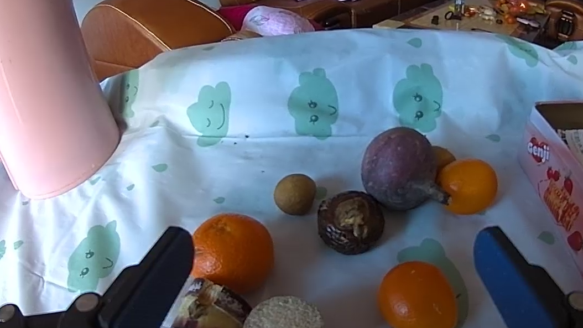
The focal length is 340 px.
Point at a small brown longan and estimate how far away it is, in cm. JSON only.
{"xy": [294, 193], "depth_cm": 20.5}
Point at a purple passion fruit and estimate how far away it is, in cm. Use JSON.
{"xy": [399, 167], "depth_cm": 18.6}
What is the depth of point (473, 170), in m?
0.193
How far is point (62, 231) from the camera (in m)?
0.196
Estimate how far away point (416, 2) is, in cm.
292.3
